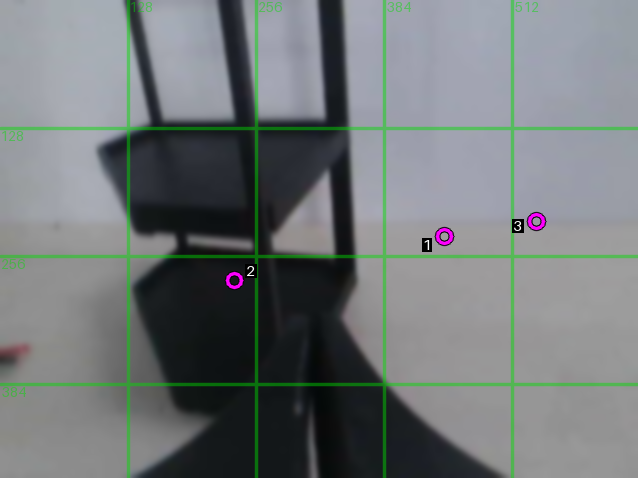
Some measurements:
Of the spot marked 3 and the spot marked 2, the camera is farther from the spot marked 3.
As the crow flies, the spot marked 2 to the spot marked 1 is 11.2 inches.
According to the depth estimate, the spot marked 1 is 26.0 inches from the camera.
